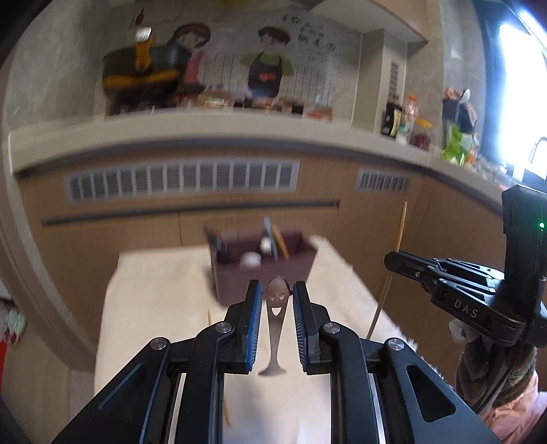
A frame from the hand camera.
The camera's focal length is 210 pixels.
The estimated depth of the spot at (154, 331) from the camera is 0.29 m.
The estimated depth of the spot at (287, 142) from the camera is 0.47 m.
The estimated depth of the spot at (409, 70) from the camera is 0.78 m.
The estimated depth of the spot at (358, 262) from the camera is 0.77 m.
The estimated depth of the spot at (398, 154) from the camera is 0.56 m.
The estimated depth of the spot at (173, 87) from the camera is 0.52 m.
